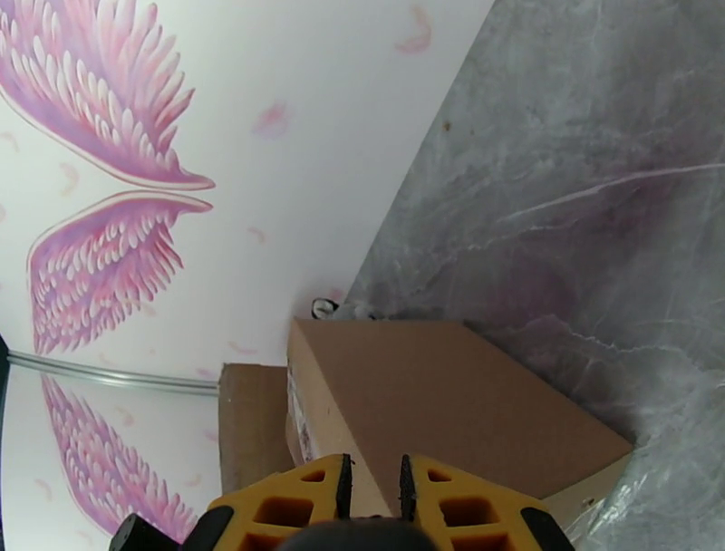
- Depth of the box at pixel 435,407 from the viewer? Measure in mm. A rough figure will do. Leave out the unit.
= 225
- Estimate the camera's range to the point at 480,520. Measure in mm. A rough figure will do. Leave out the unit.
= 66
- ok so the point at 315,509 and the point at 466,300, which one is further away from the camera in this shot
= point at 466,300
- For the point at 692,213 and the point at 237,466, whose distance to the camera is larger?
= point at 237,466
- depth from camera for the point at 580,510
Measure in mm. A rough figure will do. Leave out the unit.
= 167
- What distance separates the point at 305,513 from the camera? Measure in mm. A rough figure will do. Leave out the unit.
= 69
